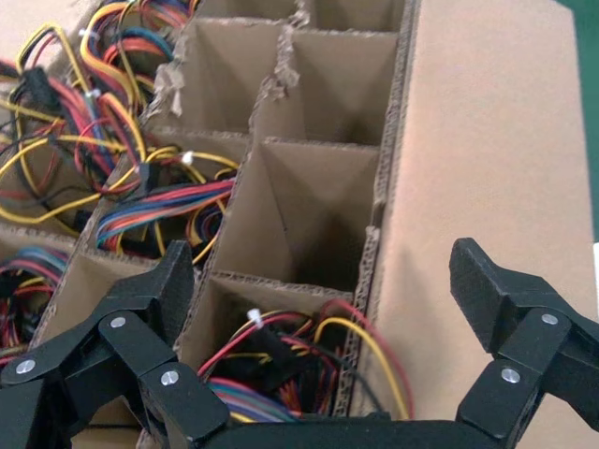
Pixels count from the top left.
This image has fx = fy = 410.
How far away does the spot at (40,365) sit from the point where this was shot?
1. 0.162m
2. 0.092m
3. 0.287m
2
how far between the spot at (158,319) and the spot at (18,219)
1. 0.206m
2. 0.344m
1
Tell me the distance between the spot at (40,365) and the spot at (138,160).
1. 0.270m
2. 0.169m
2
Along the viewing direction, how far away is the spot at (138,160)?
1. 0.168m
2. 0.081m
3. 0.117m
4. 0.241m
4
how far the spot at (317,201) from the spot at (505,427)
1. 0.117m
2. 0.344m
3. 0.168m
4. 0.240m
4
